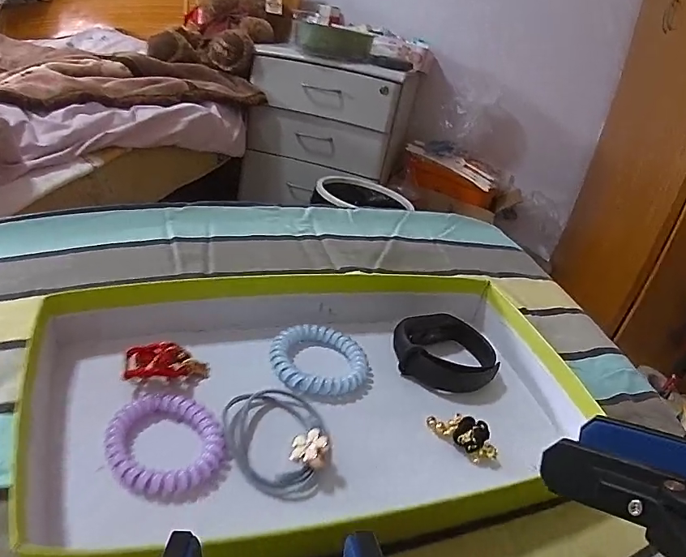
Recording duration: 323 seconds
Work out how far the green-rimmed white tray at (297, 552) is from the camera's viewpoint. Answer in a sentence. The z-distance from the camera to the green-rimmed white tray at (297, 552) is 15.7 centimetres.
Between the gold flower at (310, 448) and the surface at (98, 366), which is nearer the lens? Answer in a sentence. Out of the surface at (98, 366) and the gold flower at (310, 448), closest to the camera is the gold flower at (310, 448).
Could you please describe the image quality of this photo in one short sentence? The photo is evenly lit and clear enough to make out the main items, though fine details look a little soft.
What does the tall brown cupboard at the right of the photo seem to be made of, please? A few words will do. Wood, by the look of it
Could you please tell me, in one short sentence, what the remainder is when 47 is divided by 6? The remainder is 5.
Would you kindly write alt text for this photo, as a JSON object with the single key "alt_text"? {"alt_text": "A shallow green-edged box holding hair ties, a black wristband and small ornaments on a striped cloth in a bedroom."}
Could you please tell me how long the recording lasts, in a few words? 323 seconds
I'm trying to figure out if the surface at (432, 515) or the gold-black charm at (469, 436) is closer to the camera. Which? Answer in a sentence. Between the surface at (432, 515) and the gold-black charm at (469, 436), the one more in the foreground is the surface at (432, 515).
